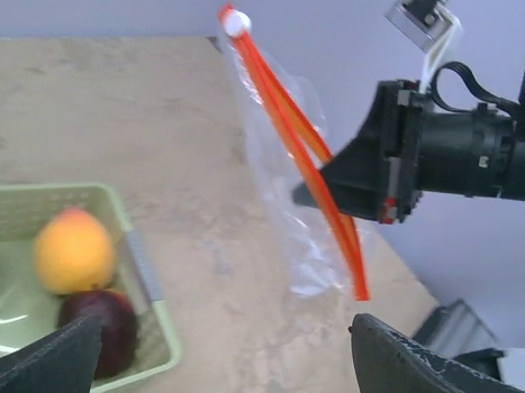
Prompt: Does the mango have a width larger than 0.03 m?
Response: Yes.

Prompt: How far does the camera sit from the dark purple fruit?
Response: The z-distance from the camera to the dark purple fruit is 0.391 m.

